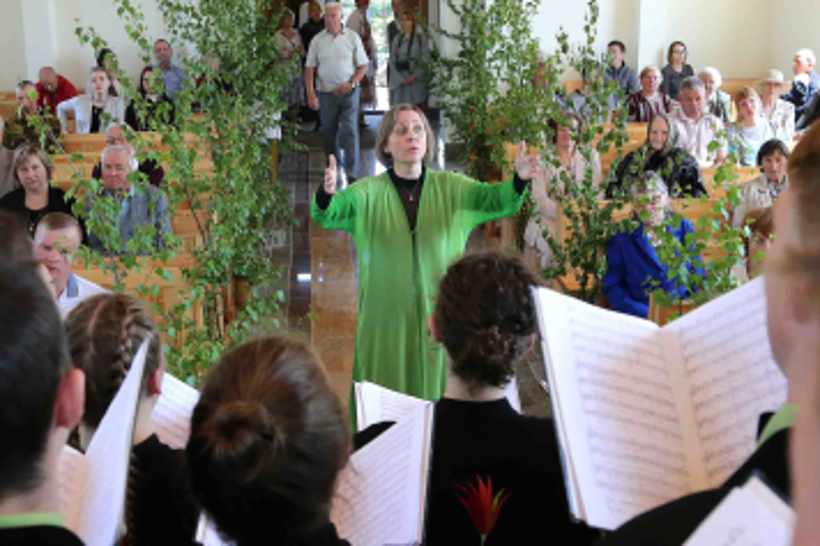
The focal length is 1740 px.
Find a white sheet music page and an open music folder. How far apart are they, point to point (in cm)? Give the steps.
White sheet music page: pixel (613, 411), depth ≈ 254.6 cm
Open music folder: pixel (74, 473), depth ≈ 270.1 cm
Offset across the image ≈ 82.6 cm
Depth offset = 270.1 - 254.6 = 15.5 cm
Distance = √(offset across the image² + depth offset²) = √(82.6² + 15.5²) = 84.0 cm
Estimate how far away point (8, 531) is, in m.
2.163
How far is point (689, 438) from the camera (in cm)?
258.3
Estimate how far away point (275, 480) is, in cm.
249.7
